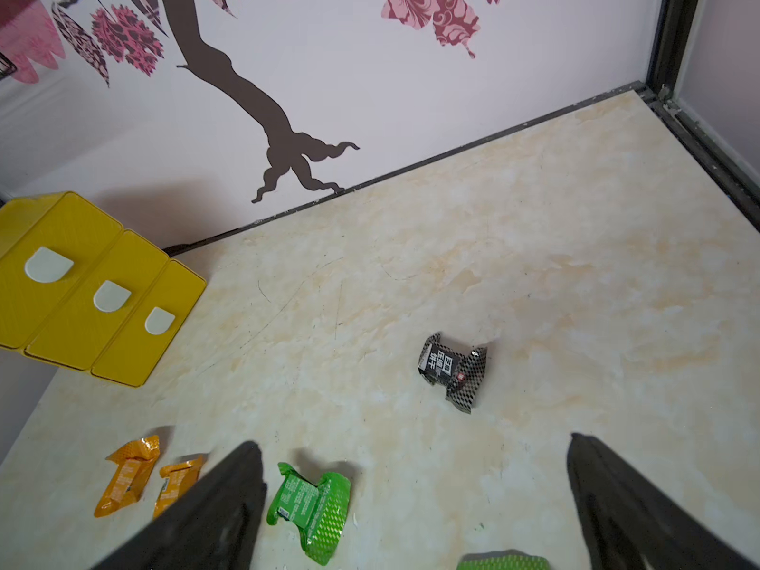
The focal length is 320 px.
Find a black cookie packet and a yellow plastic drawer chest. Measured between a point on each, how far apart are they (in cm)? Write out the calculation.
Black cookie packet: at (449, 369), depth ≈ 33.3 cm
Yellow plastic drawer chest: at (85, 299), depth ≈ 44.3 cm
Gap in the image plane ≈ 49.8 cm
Depth gap = 44.3 - 33.3 = 11.0 cm
Total distance = √(gap in the image plane² + depth gap²) = √(49.8² + 11.0²) = 51.0 cm
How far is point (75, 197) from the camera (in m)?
0.431
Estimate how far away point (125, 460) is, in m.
0.418
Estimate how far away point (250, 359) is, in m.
0.463
